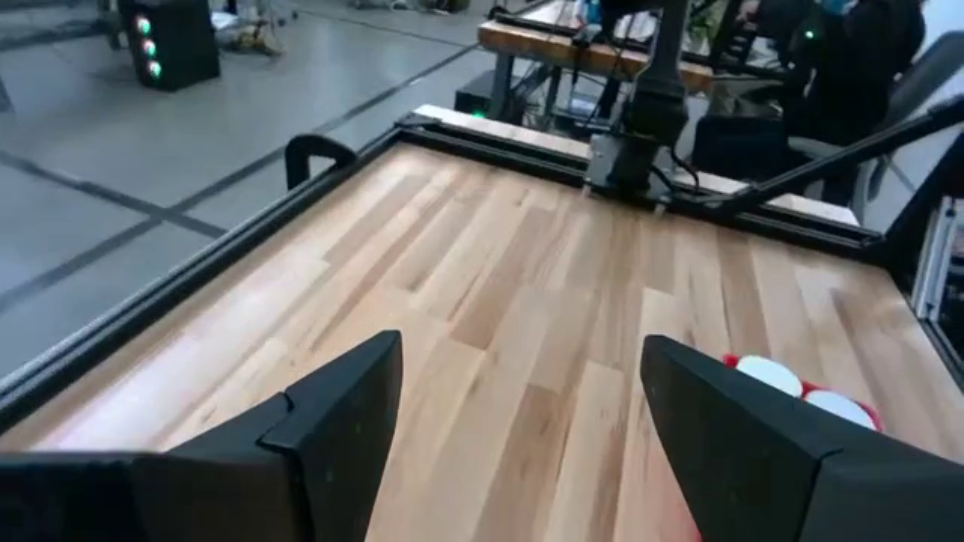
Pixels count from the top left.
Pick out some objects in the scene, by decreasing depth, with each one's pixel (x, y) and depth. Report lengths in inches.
1. gray office chair: [863, 187], 70.4 in
2. wooden workbench: [499, 38], 65.6 in
3. wooden workbench: [523, 307], 19.6 in

